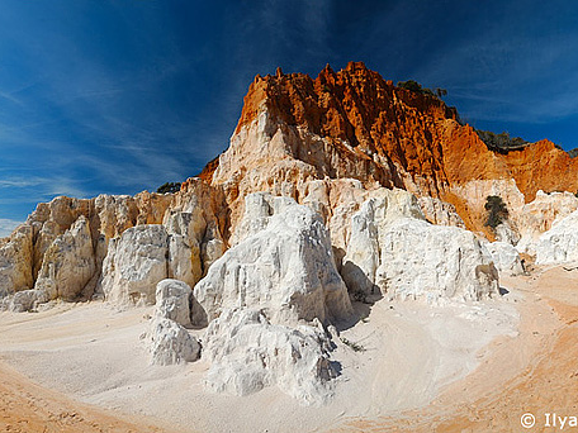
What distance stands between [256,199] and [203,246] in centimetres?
409

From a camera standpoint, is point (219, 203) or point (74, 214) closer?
point (74, 214)

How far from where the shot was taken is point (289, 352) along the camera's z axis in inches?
334

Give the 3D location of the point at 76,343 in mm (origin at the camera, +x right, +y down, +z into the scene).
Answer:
(-6628, 3997, 12726)

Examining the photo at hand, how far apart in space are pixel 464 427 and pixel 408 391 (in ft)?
5.46

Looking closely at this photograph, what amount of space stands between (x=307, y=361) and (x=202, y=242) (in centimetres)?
1706

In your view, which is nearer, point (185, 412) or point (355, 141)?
point (185, 412)

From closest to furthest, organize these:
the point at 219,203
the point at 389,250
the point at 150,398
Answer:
1. the point at 150,398
2. the point at 389,250
3. the point at 219,203

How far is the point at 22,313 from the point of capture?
66.3ft

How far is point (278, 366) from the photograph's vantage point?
8.49 meters

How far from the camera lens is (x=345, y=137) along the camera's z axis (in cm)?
4474

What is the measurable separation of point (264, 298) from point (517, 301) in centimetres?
957

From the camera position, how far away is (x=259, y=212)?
75.3ft

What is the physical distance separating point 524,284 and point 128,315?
18.7 meters

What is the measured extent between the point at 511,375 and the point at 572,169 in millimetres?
49257

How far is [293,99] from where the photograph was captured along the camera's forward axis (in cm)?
4368

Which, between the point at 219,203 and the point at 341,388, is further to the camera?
the point at 219,203

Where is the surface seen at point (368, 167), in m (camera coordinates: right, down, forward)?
(8.49, -5.18, 41.52)

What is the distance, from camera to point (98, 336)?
1361 cm

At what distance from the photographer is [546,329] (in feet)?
37.6

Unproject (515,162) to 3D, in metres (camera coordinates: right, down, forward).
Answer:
(29.09, -6.91, 49.30)

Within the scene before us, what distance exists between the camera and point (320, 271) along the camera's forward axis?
12.8 meters

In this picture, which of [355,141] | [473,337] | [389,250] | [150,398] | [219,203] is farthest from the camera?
[355,141]
